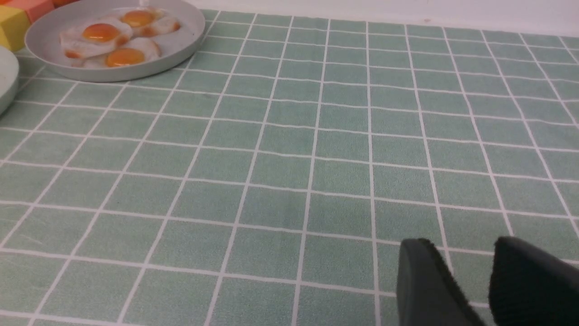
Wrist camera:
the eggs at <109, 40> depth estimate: 45.1 cm
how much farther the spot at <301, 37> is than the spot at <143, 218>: 21.8 cm
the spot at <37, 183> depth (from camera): 31.7 cm
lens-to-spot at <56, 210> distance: 29.8 cm
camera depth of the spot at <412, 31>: 52.9 cm
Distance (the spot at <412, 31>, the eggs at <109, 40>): 36.4 cm
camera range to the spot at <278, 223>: 29.4 cm
